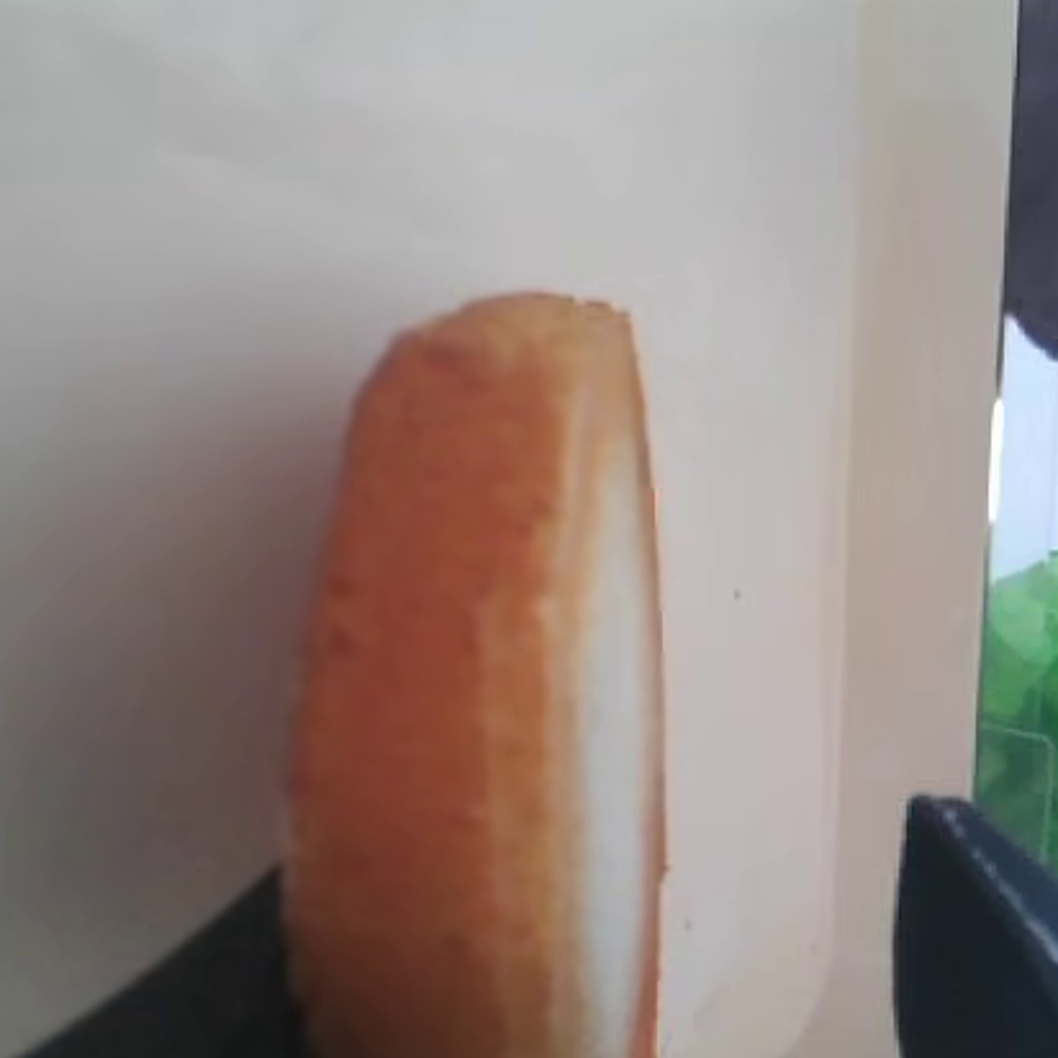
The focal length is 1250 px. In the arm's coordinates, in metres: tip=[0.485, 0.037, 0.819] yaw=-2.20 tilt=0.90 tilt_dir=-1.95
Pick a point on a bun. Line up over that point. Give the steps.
Bun: at (473, 766)
Where the gripper would land: (369, 752)
Error right in the picture: about -0.038 m, after correcting for the viewing angle (in raw pixels, the point is right of the landing spot)
Error up in the picture: about 0.022 m
Picture right, in the arm's axes = (cos(yaw), sin(yaw)) = (cos(-2.20), sin(-2.20)) = (-0.589, -0.808)
Picture up, in the arm's axes = (-sin(yaw), cos(yaw)) = (0.808, -0.589)
Move = error right * picture right + error up * picture up = -0.038 * (-0.589, -0.808) + 0.022 * (0.808, -0.589) = (0.040, 0.018) m
New position = tip + move = (0.485, 0.037) + (0.040, 0.018) = (0.525, 0.055) m
Distance to move = sqrt(0.040^2 + 0.018^2) = 0.044 m
Already lined up (within 0.02 m)? 0.044 >= 0.02, so no
